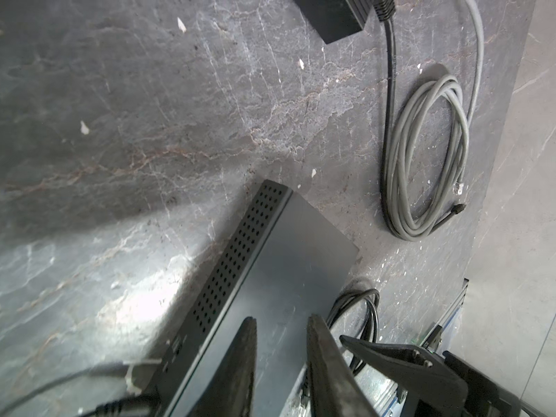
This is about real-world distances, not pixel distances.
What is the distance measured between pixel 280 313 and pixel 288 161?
93 millimetres

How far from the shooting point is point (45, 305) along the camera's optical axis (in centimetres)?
10.1

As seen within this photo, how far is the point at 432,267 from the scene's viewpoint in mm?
437

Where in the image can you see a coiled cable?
(415,233)

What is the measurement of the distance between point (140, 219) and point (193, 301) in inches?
2.28

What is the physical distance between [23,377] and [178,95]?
130mm

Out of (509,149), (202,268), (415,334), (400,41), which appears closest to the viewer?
(202,268)

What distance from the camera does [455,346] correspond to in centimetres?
77.8

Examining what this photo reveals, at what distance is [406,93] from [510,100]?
550 millimetres

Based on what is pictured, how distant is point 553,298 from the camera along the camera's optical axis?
566 mm

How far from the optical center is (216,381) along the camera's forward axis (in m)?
0.07

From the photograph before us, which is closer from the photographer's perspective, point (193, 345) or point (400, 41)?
point (193, 345)

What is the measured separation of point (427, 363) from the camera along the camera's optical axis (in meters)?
0.18

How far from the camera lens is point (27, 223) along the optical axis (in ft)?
0.29

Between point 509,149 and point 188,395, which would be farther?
point 509,149

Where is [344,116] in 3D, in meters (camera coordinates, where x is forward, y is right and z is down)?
(0.181, 0.053, -0.068)

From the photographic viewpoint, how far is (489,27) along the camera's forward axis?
323 millimetres

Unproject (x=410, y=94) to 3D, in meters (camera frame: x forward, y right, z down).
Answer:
(0.234, 0.138, -0.111)
